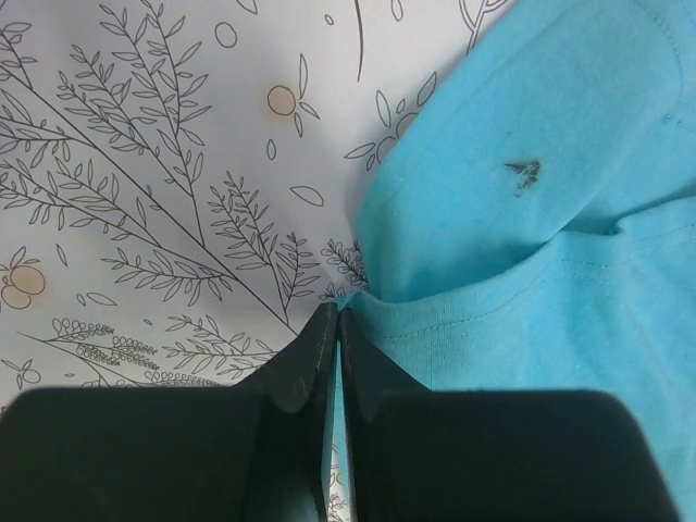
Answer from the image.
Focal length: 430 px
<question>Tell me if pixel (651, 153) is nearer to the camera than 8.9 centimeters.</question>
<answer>no</answer>
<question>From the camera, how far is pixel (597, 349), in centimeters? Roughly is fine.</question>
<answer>17 centimeters</answer>
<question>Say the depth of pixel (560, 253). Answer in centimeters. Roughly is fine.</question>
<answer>15 centimeters</answer>
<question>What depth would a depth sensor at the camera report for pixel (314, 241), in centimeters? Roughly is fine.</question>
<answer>14 centimeters</answer>
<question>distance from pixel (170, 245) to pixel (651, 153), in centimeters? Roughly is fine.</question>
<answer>16 centimeters</answer>
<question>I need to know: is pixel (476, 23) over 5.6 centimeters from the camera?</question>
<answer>yes</answer>
